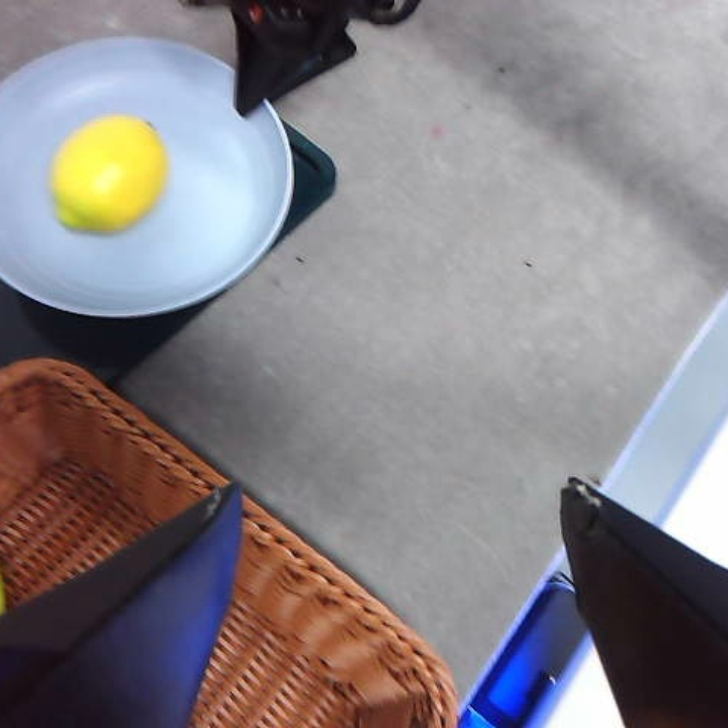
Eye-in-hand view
Measure how far the basket located at 75,466 is from the gripper's fingertips.
(A) 0.33 metres
(B) 0.67 metres
(A)
Along the approach vector, what's the offset from the TCP to the lemon located at 108,175?
(A) 0.58 metres
(B) 0.33 metres
(B)
Which way, and how far, should the hand shift sideways to be centered on the lemon located at 108,175?
(A) left by 0.18 metres
(B) right by 0.18 metres
(A)
For the lemon located at 108,175, give the up-or-down offset from the gripper's boresight in the wrist image.
(A) down by 0.03 metres
(B) up by 0.03 metres
(B)
